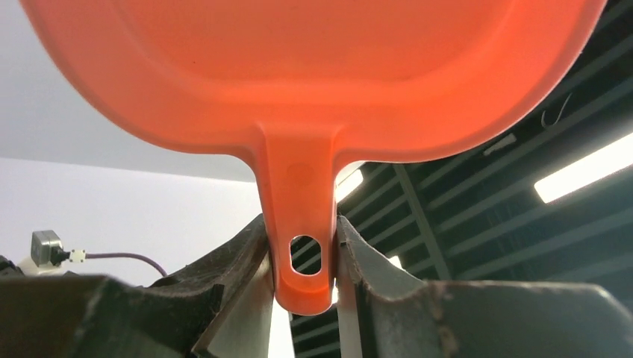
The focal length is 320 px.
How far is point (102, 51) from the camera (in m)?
0.090
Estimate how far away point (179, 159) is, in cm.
102.8
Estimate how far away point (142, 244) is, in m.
0.924
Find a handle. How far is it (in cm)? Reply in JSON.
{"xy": [295, 171], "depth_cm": 9.7}
